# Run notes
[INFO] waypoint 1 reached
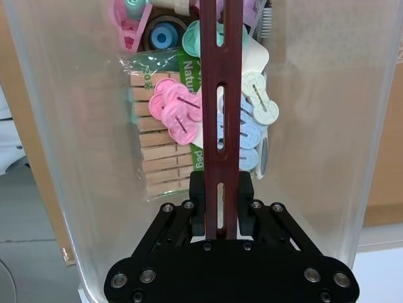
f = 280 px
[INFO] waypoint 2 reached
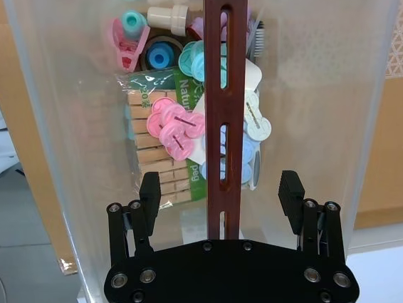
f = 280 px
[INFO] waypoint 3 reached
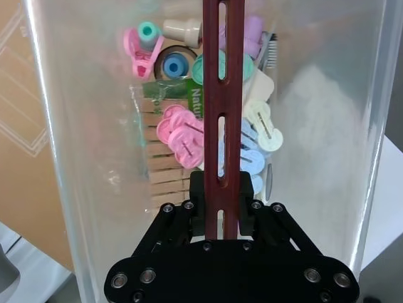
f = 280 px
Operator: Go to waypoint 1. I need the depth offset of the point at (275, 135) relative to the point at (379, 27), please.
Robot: by 18.3 cm
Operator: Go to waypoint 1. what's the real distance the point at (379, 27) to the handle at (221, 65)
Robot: Around 9.0 cm.
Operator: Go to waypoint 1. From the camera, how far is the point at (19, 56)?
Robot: It's about 13.2 cm away.
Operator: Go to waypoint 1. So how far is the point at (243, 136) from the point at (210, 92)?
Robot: They're about 13.4 cm apart.
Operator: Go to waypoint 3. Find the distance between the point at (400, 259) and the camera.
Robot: Depth: 105.5 cm.
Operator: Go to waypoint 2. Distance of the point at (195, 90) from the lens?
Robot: The camera is 27.5 cm from the point at (195, 90).
